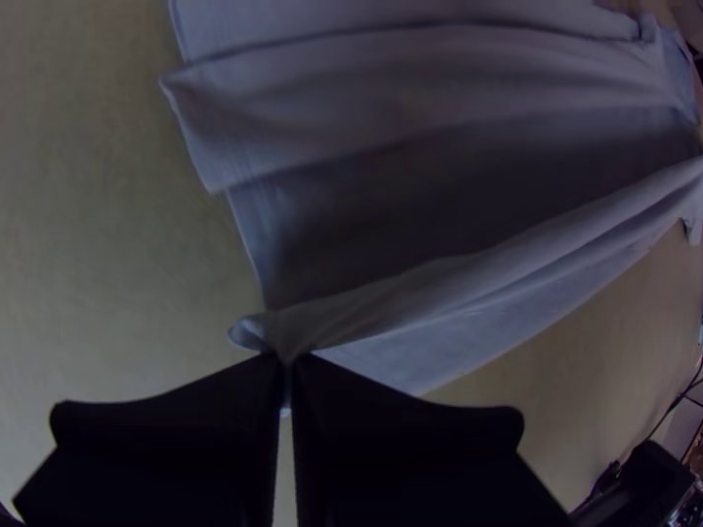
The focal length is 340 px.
[request] What's the range from the camera to the spot at pixel 214,20?
[reply] 116 millimeters
[request] i need the depth for the spot at pixel 434,331
[reply] 160 millimeters
[request] what is distance of the spot at pixel 455,42 to the camera
[reply] 141 millimeters
[request] Camera-to-spot at pixel 280,124 range?
[reply] 129 millimeters
[request] How far away from the viewer does the spot at pixel 282,79 sit?
[reply] 127 millimeters
[request] Tell me the distance between the spot at pixel 280,124 and the spot at pixel 214,20.
[reply] 64 millimeters
[request] How much distance separates the camera from the spot at pixel 103,397?
[reply] 129 millimeters
[request] Say how far the spot at pixel 455,42 is from the spot at pixel 434,331.
[reply] 147 millimeters
